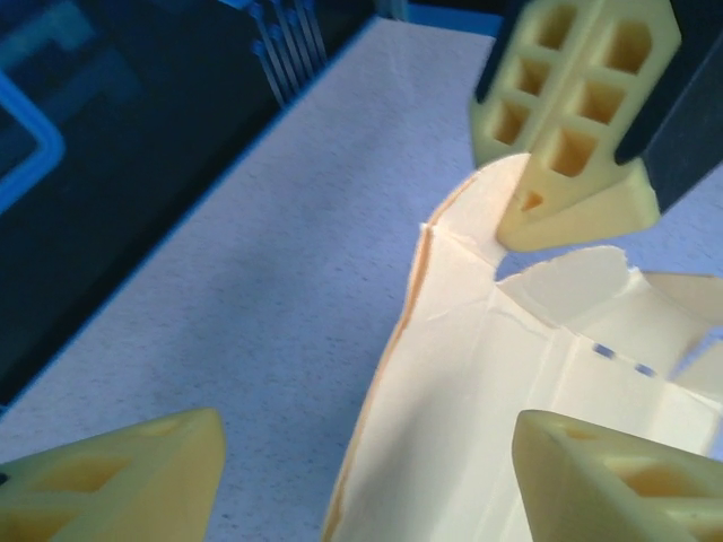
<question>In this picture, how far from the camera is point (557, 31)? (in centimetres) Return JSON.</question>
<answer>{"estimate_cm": 10.9}</answer>
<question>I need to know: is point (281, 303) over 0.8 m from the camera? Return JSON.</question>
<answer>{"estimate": false}</answer>
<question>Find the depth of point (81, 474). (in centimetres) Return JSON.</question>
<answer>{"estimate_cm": 7.1}</answer>
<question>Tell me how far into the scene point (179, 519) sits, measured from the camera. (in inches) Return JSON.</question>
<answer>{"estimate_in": 2.9}</answer>
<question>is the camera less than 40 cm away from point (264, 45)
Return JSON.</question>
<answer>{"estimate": false}</answer>
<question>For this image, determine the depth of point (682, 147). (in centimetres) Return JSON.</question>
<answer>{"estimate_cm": 9.8}</answer>
